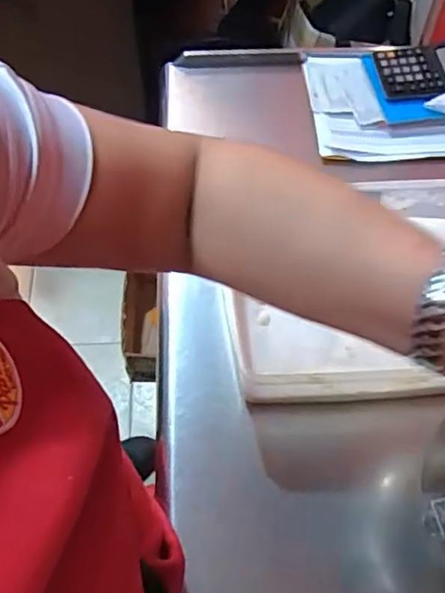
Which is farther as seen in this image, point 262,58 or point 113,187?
point 262,58

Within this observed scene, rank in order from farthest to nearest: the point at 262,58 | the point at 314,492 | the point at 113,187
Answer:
1. the point at 262,58
2. the point at 314,492
3. the point at 113,187

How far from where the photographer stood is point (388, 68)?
35.65 inches

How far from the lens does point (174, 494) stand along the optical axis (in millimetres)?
598

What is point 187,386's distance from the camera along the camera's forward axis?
0.664 meters

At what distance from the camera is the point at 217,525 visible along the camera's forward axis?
605 mm

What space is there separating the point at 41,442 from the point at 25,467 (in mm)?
15

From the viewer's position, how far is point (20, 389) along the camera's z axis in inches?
10.31

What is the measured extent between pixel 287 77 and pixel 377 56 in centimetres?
14.4

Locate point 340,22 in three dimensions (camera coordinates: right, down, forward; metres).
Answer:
(0.294, -0.685, 1.466)

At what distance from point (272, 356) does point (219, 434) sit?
0.109 m

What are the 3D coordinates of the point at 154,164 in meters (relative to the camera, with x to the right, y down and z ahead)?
(-0.041, -0.078, 0.341)

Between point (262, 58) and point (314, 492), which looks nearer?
point (314, 492)

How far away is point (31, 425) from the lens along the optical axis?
253 millimetres

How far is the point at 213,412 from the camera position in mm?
649

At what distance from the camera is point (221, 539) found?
0.604m

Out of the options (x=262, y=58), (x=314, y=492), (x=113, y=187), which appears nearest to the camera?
(x=113, y=187)

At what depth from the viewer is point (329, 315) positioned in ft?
1.052

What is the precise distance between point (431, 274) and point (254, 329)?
0.418m

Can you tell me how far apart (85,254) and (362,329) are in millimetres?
172

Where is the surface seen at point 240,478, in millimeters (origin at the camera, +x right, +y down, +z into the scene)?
(19, 196, 617)

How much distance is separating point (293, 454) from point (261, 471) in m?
0.039
